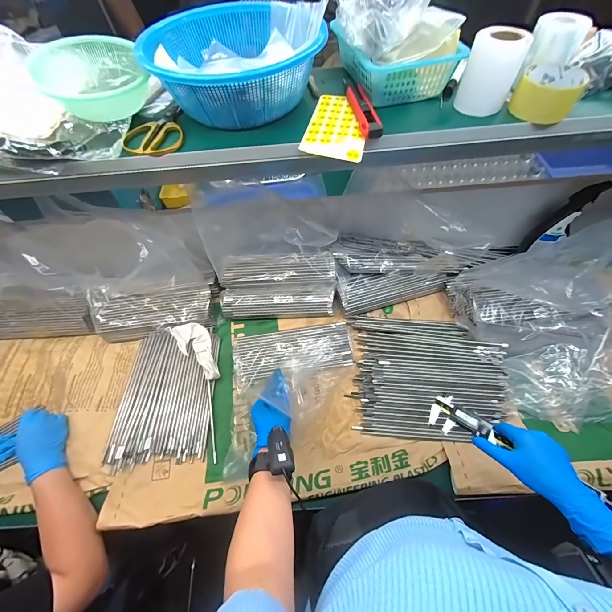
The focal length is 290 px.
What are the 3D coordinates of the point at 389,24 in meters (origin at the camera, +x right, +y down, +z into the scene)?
(0.112, -0.376, 0.393)

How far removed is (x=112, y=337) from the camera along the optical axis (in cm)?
76.6

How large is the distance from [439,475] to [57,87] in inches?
38.05

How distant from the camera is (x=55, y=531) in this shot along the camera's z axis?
0.55 metres

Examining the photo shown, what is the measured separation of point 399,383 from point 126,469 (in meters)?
0.62

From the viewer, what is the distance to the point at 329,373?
2.284 ft

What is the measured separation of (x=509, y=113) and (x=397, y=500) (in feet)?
2.13

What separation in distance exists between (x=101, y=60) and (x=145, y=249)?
32.9 centimetres

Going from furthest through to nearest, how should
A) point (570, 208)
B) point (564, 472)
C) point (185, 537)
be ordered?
point (185, 537)
point (570, 208)
point (564, 472)

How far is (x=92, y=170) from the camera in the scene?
0.44m

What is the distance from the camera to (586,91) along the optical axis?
1.514 feet

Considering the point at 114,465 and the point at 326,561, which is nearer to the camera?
the point at 326,561

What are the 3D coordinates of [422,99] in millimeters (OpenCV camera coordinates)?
(190, -336, 480)

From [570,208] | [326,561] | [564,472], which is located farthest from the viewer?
[570,208]

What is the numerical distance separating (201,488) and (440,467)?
1.594ft

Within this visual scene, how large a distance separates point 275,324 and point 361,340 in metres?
0.23

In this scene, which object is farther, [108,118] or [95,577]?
[95,577]

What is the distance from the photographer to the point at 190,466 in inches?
24.55

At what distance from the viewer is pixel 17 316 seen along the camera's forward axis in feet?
2.39

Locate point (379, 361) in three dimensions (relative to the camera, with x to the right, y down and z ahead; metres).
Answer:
(0.170, 0.130, 0.684)

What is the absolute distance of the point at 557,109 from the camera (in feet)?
1.35

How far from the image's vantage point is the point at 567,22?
43.2 centimetres

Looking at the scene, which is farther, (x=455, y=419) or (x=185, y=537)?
(x=185, y=537)
